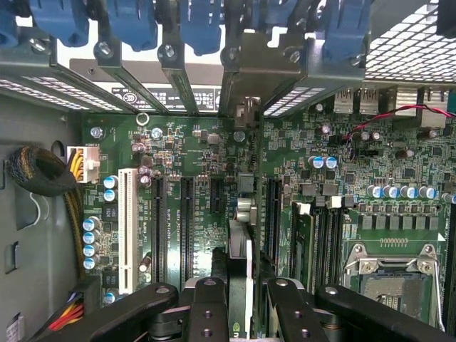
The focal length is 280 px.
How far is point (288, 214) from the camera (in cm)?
20.7
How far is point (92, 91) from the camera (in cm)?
12.9
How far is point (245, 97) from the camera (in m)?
0.133
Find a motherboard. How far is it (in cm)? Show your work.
Position in the image: (355, 210)
Edge pixels: (84, 198), (449, 222)
Size in pixels = sqrt((449 - 84)**2 + (222 - 198)**2) = 366 px
Real size ~ 27.4 cm
Distance = focal length * real size / size in pixels = 280 * 27.4 / 366 = 21.0 cm
